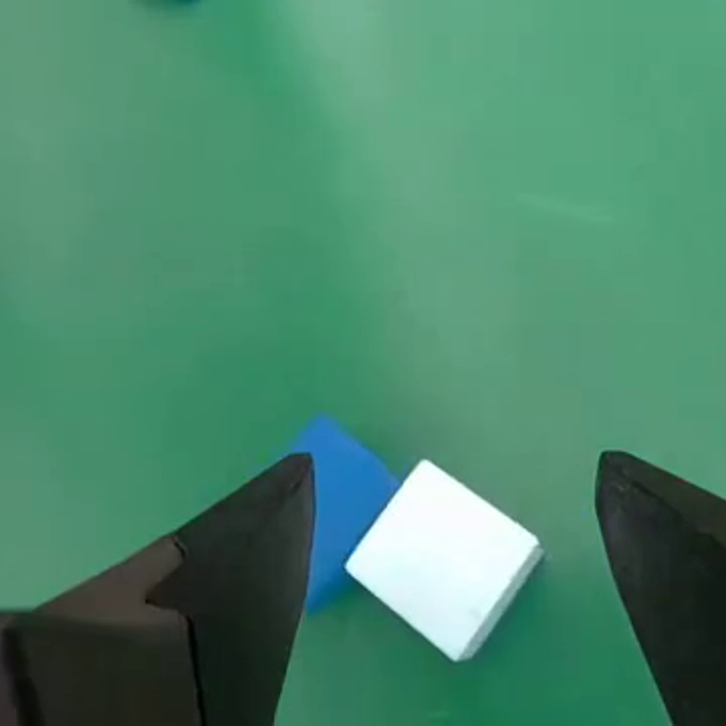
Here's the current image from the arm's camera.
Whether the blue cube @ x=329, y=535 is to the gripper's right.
no
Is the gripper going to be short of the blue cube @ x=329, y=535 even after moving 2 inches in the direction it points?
no
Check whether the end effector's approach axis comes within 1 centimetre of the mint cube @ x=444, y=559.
no
